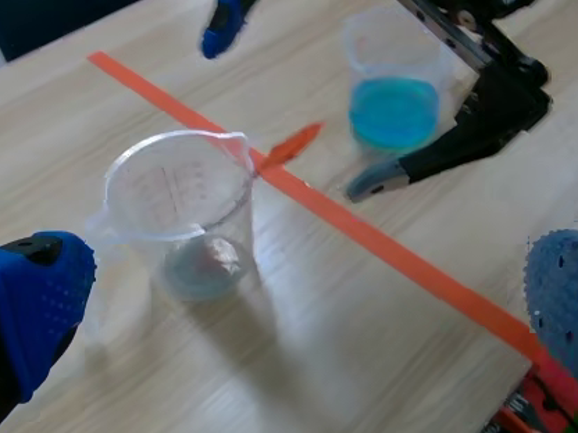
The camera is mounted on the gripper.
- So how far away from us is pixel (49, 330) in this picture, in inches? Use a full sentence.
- The distance between the camera and pixel (49, 330) comes out to 3.8 inches.
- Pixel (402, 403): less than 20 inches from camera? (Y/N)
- Y
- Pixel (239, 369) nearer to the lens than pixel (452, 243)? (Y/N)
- Y
